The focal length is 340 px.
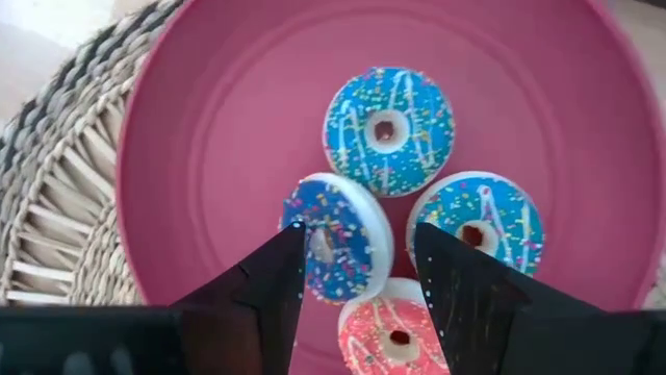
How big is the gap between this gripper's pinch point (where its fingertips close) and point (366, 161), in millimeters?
30

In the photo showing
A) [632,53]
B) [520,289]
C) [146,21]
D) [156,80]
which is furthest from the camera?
[146,21]

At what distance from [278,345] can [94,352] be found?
0.043m

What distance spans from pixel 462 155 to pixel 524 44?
43 mm

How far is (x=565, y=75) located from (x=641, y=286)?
76mm

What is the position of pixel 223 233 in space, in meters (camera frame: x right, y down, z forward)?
(-0.048, 0.021, 0.148)

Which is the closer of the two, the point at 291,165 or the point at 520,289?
the point at 520,289

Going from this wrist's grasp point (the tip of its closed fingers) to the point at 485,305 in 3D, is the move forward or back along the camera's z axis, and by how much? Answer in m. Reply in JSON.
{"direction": "back", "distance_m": 0.043}

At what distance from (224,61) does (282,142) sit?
0.132ft

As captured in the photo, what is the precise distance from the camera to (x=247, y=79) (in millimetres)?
140

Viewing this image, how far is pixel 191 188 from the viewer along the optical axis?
14.7cm

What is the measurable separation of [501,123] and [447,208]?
1.44 inches

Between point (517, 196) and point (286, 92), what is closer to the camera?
point (517, 196)

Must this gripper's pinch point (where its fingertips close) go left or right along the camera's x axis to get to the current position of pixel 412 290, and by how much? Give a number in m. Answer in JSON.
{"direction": "right", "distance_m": 0.020}

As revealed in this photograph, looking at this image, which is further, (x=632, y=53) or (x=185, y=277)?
(x=185, y=277)

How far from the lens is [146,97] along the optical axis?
0.434 ft

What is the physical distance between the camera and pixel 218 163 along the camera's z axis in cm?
14.6

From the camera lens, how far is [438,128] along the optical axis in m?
0.117

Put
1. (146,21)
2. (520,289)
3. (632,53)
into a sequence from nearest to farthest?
(520,289), (632,53), (146,21)

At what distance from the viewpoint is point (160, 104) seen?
5.35 inches

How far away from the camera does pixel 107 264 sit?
169mm

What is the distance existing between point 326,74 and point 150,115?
0.073 meters

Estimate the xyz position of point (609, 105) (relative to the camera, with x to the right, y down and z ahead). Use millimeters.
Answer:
(92, -27, 110)

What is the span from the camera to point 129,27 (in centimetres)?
15.9

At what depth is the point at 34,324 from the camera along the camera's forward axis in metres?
0.034

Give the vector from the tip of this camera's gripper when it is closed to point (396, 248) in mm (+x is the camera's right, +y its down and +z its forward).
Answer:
(16, 7, 28)

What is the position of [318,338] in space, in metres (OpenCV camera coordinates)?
(-0.005, 0.065, 0.144)
